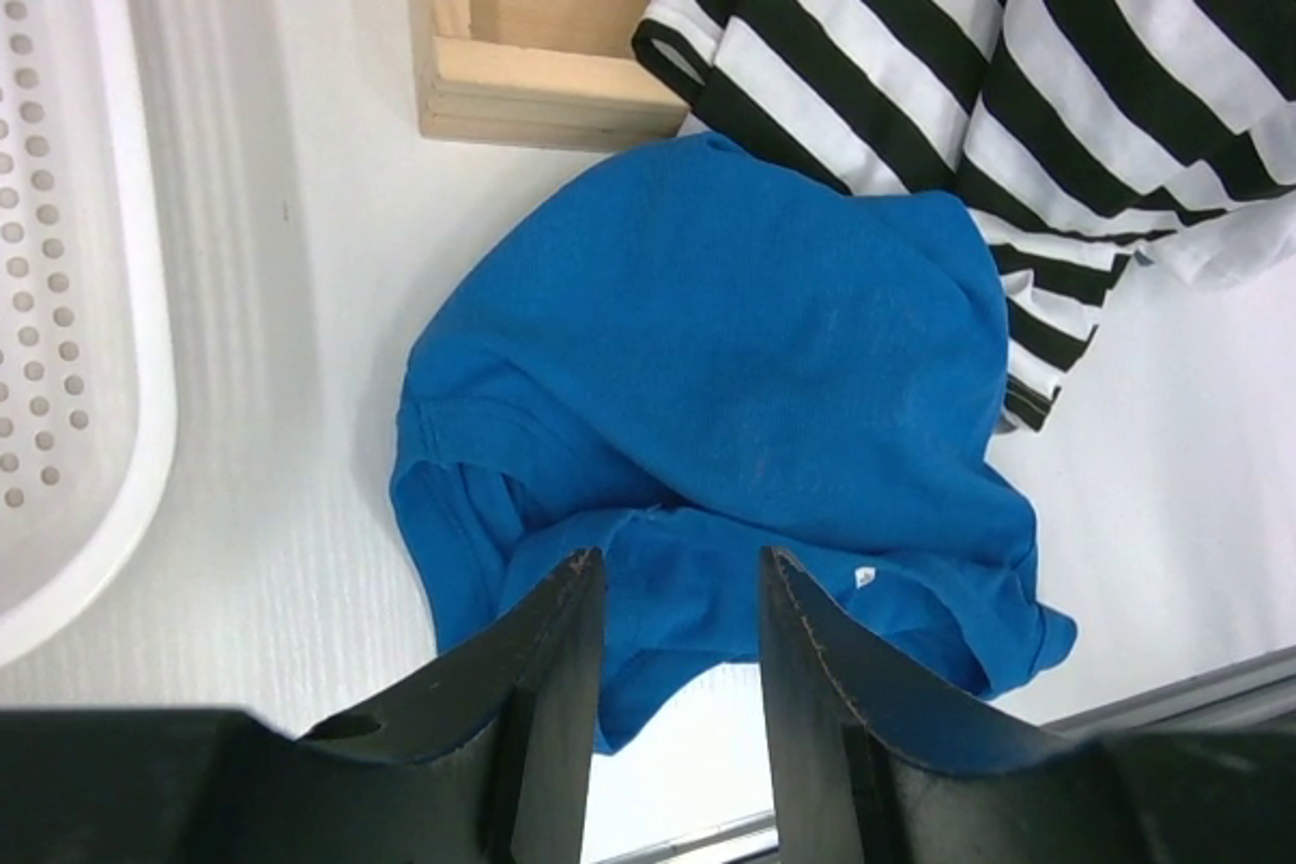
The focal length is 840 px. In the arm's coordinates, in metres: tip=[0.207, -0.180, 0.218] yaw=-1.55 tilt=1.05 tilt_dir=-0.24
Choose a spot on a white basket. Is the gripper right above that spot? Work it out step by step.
White basket: pixel (72, 321)
Going straight down, the gripper lands at: (478, 569)
Gap right in the picture: about -0.141 m
Gap up in the picture: about 0.085 m
Picture right, in the arm's axes = (cos(yaw), sin(yaw)) = (cos(-1.55), sin(-1.55)) = (0.021, -1.000)
Picture up, in the arm's axes = (-sin(yaw), cos(yaw)) = (1.000, 0.021)
Move = gap right * picture right + gap up * picture up = -0.141 * (0.021, -1.000) + 0.085 * (1.000, 0.021) = (0.082, 0.143) m
Goal = tip + move = (0.207, -0.180) + (0.082, 0.143) = (0.289, -0.037) m
Length of the move = sqrt(0.082^2 + 0.143^2) = 0.165 m
Lined up (within 0.02 m)? 0.165 >= 0.02, so no
